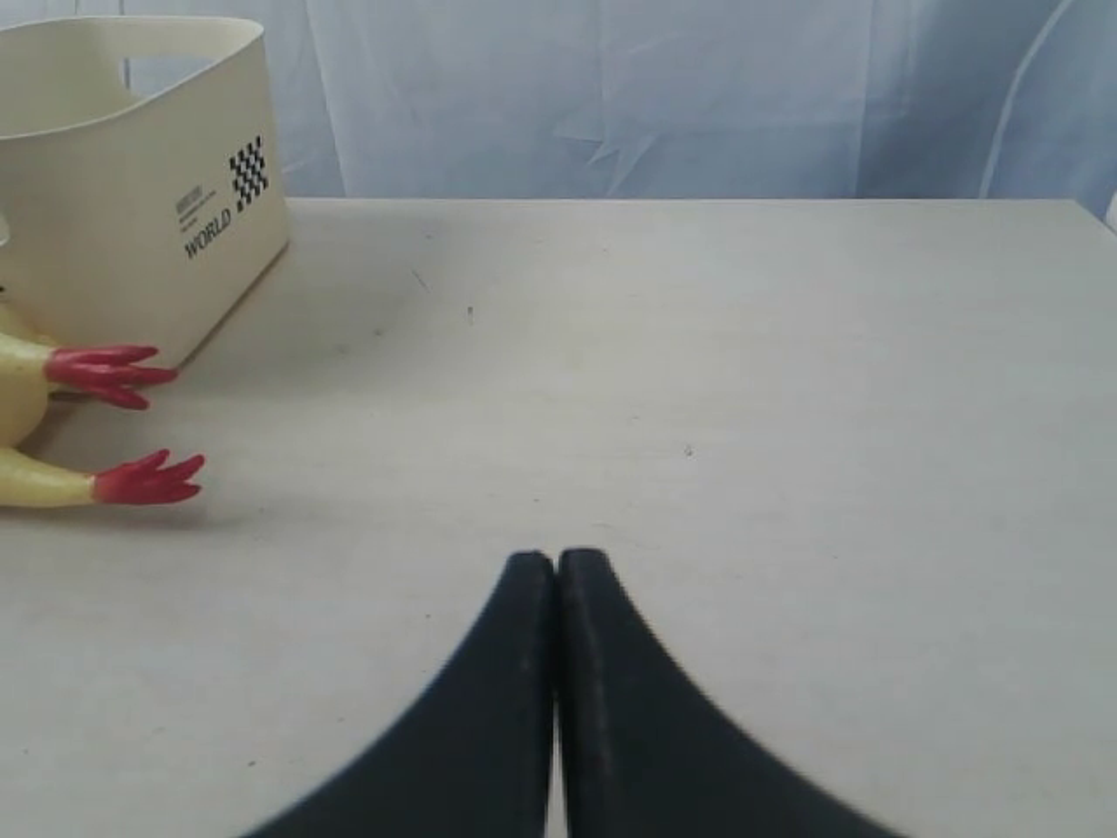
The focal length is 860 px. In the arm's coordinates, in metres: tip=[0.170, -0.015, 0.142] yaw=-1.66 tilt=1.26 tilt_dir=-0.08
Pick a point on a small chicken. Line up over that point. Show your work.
Small chicken: at (37, 367)
Going straight down, the gripper lands: below the picture
Gap right in the picture ≈ -0.208 m
Gap up in the picture ≈ 0.203 m
Picture right, in the arm's axes = (cos(yaw), sin(yaw)) = (cos(-1.66), sin(-1.66)) = (-0.089, -0.996)
Picture up, in the arm's axes = (-sin(yaw), cos(yaw)) = (0.996, -0.089)
Move = gap right * picture right + gap up * picture up = -0.208 * (-0.089, -0.996) + 0.203 * (0.996, -0.089) = (0.221, 0.189) m
Target = tip + move = (0.170, -0.015) + (0.221, 0.189) = (0.391, 0.174) m
Distance to move = sqrt(0.221^2 + 0.189^2) = 0.291 m
Lined up before the move (within 0.02 m)? 0.291 >= 0.02, so no
